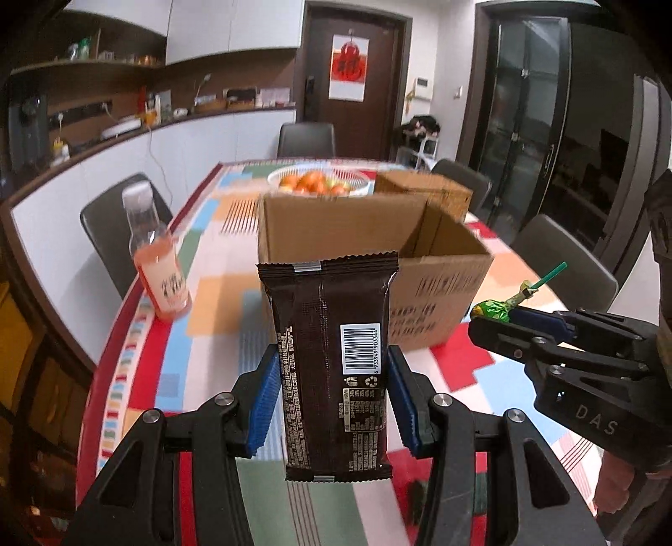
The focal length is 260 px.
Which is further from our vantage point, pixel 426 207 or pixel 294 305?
pixel 426 207

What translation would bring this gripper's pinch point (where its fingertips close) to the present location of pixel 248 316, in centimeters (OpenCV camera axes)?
(-12.0, 0.9, 22.1)

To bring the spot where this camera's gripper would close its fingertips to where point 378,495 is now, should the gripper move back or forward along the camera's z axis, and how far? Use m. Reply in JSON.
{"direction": "forward", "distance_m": 0.053}

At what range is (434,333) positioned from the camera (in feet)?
0.987

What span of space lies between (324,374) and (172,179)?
191.7cm

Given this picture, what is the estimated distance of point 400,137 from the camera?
210.6 cm

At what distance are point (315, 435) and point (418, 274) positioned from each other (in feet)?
0.536

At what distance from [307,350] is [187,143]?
2111 mm

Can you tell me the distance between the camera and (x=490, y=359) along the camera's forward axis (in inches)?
12.35

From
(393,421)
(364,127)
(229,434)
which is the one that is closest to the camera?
(229,434)

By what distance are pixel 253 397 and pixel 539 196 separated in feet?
5.758

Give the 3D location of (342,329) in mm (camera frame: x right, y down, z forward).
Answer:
(4, 19, 112)

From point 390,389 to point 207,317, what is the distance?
31.7cm

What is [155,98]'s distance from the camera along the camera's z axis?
1036 millimetres

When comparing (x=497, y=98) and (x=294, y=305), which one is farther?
(x=497, y=98)

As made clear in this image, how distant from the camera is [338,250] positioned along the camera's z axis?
363mm

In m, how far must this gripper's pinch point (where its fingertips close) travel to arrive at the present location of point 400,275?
0.112

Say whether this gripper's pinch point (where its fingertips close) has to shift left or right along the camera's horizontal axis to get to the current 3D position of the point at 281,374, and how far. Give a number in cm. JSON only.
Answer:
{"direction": "left", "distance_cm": 2.3}

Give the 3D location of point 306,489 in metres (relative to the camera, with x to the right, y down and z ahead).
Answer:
(-0.025, 0.192, 0.186)

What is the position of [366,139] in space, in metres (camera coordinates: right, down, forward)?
(0.329, -1.453, 2.264)

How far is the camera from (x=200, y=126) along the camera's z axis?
147.7 centimetres

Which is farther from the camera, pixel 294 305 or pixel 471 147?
pixel 471 147

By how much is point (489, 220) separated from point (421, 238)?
169.6 cm

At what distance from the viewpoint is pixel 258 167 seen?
0.972 m

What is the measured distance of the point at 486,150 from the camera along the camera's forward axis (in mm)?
1524

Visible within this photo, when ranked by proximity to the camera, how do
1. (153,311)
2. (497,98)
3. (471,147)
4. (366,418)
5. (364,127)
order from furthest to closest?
(364,127) → (471,147) → (497,98) → (153,311) → (366,418)

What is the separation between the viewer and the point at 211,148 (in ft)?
5.278
